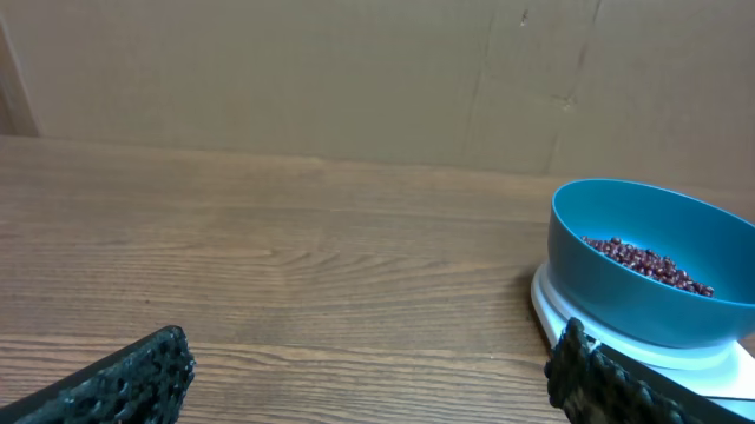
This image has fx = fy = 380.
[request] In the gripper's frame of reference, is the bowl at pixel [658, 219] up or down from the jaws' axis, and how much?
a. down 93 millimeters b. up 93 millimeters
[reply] a
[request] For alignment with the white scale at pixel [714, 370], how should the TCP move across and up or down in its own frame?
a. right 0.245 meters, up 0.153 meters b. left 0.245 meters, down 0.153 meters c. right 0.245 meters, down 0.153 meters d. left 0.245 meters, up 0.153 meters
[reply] c
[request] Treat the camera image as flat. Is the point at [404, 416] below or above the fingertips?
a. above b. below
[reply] b
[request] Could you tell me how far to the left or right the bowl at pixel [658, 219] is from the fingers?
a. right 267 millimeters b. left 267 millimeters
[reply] a
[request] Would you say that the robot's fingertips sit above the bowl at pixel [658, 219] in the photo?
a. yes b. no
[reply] b
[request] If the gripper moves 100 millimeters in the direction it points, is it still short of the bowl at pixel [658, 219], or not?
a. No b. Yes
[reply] b
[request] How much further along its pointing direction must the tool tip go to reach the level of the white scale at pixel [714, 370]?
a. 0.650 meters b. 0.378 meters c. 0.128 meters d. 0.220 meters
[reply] c
